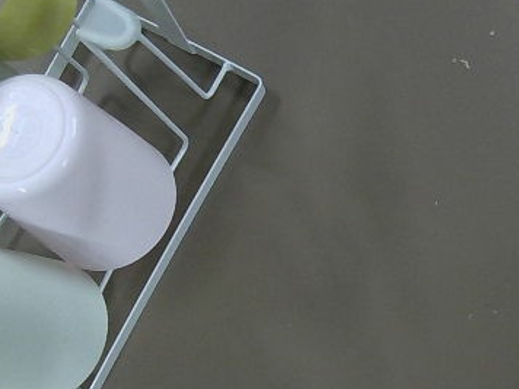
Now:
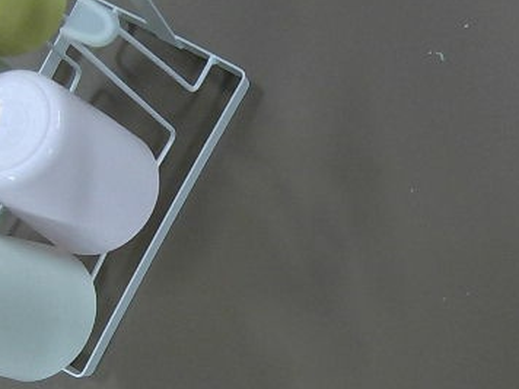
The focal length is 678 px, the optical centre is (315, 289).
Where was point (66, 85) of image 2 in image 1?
[76, 90]
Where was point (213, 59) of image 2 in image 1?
[228, 65]
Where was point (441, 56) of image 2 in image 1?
[465, 64]
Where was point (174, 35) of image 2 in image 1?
[186, 40]
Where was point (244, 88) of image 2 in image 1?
[260, 95]
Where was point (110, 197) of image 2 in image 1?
[124, 210]
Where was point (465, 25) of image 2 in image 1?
[491, 32]
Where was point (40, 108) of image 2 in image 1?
[54, 114]
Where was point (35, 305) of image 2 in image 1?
[45, 325]
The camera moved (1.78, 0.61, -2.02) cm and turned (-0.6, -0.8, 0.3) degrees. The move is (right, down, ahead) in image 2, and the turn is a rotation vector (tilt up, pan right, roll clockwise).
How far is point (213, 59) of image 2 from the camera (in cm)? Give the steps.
Match in image 1: (228, 65)
Lens distortion: small
Corrected for the turn = (228, 65) rotated by (0.6, 0.8, -0.3) degrees = (236, 58)
Parallax in x = 236 − 213 = 23 px
Pixels from centre = 236 − 315 = -79 px
Depth = (focal length × move right − pixels from centre × move ahead) / parallax = (678 × 1.78 − (-79) × (-2.02)) / 23 = (1206.84 − 159.58) / 23 = 1047.26 / 23 = 45.5 cm
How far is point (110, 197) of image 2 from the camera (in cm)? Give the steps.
Match in image 1: (124, 210)
Lens distortion: small
Corrected for the turn = (124, 210) rotated by (0.6, 0.8, -0.3) degrees = (134, 204)
Parallax in x = 134 − 110 = 24 px
Pixels from centre = 134 − 315 = -181 px
Depth = (focal length × move right − pixels from centre × move ahead) / parallax = (678 × 1.78 − (-181) × (-2.02)) / 24 = (1206.84 − 365.62) / 24 = 841.22 / 24 = 35.1 cm
